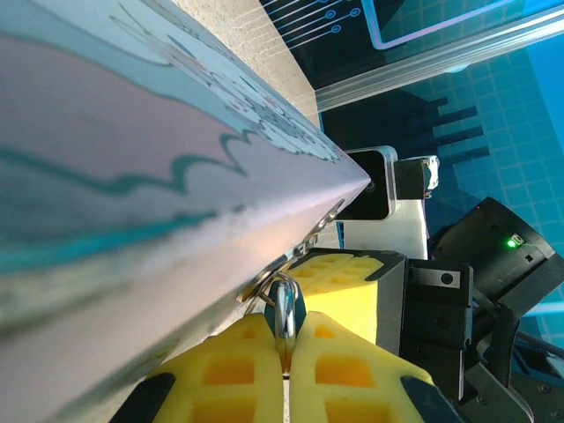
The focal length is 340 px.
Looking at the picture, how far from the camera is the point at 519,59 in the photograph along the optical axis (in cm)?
65.1

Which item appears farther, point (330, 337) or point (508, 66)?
point (508, 66)

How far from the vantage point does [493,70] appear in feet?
2.19

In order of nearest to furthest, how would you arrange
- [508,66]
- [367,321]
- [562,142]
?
[367,321]
[562,142]
[508,66]

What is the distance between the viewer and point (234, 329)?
8.2 centimetres

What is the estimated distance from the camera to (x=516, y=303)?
0.23 m

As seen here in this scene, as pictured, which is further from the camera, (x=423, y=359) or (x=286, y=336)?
(x=423, y=359)

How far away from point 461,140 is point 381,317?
0.64 meters

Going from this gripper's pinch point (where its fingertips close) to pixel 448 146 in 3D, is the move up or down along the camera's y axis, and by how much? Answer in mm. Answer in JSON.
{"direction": "up", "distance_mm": 162}

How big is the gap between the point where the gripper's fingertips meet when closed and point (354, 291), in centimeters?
5.2

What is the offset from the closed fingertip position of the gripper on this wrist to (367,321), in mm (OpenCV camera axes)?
(33, 10, 43)

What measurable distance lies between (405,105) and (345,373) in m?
0.75

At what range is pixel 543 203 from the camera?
1.944 feet

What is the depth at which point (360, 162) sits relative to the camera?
0.20m

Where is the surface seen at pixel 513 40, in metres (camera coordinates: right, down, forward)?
(0.439, -0.324, 0.643)

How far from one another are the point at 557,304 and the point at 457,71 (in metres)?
0.47

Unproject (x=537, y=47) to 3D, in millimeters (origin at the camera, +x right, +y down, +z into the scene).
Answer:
(483, -310, 643)

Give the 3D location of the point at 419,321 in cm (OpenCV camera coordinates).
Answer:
(7.3, 5.8, 17.9)

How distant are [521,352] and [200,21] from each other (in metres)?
0.39

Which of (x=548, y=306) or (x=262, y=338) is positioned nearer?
(x=262, y=338)

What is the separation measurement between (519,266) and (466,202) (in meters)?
0.46

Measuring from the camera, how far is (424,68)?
70.3 centimetres

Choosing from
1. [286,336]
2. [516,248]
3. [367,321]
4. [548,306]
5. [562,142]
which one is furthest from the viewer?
[562,142]

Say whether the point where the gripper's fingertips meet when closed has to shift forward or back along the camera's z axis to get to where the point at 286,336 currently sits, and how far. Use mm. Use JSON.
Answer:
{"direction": "back", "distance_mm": 17}

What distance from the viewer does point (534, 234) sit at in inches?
8.64

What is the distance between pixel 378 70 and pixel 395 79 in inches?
1.58

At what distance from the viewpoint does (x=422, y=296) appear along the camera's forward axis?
18.8 centimetres
